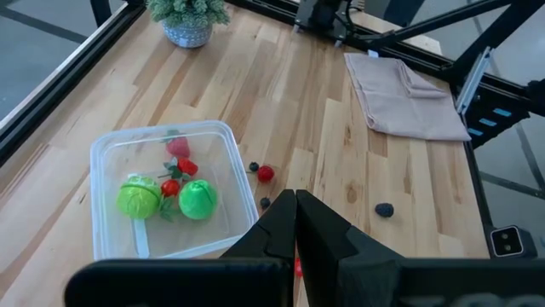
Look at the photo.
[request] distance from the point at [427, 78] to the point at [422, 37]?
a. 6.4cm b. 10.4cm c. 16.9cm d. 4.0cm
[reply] c.
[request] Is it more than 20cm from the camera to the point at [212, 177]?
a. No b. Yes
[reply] b.
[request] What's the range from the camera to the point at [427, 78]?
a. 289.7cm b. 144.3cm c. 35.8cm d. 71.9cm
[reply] d.
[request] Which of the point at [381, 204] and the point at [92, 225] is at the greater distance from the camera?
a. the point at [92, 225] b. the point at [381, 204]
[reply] b.
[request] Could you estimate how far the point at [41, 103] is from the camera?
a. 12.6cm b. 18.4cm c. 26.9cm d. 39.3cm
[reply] d.
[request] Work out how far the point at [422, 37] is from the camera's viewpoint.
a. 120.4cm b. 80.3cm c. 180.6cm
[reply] b.
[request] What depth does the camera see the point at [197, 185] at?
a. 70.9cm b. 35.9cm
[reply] b.
